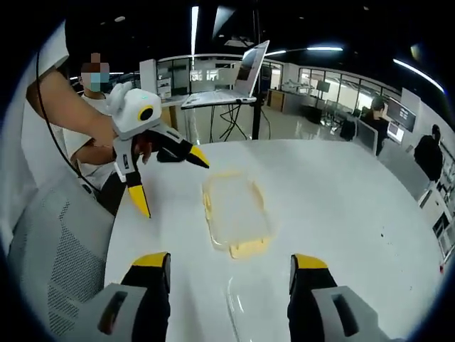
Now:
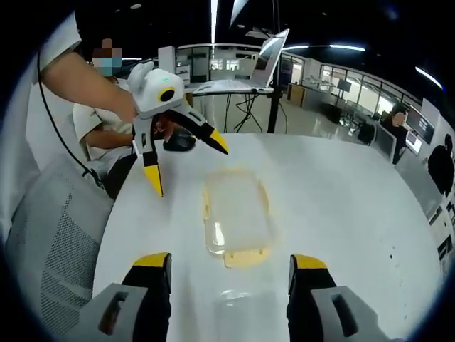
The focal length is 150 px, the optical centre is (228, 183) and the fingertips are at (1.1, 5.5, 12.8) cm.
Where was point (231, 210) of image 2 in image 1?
[230, 209]
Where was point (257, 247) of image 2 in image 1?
[257, 238]
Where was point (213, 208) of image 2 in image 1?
[213, 208]
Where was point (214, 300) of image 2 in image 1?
[222, 290]
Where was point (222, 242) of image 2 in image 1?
[225, 238]
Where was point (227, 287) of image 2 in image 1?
[234, 276]
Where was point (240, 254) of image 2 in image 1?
[244, 245]
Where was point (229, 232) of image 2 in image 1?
[229, 229]
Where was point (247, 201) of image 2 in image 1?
[243, 201]
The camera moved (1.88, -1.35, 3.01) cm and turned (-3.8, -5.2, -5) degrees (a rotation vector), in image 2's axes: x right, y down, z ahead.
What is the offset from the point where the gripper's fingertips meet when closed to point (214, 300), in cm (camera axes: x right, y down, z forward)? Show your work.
In image 1: (222, 290)
Lens distortion: too large to triangulate
Depth ≈ 14.7 cm
Right of the camera ≈ -1.8 cm
Down from the camera ≈ 14.8 cm
From the fingertips = (right, down, depth) - fingertips = (-1.8, 14.8, 14.7) - (1.1, 5.5, 12.8) = (-2.9, 9.3, 1.9) cm
Is that point where the fingertips would close? no
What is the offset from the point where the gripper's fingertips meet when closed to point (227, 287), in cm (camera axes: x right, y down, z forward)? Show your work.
In image 1: (234, 276)
Lens distortion: too large to triangulate
Depth ≈ 16.1 cm
Right of the camera ≈ -0.1 cm
Down from the camera ≈ 13.5 cm
From the fingertips = (right, down, depth) - fingertips = (-0.1, 13.5, 16.1) - (1.1, 5.5, 12.8) = (-1.2, 8.0, 3.3) cm
Is that point where the fingertips would close? no
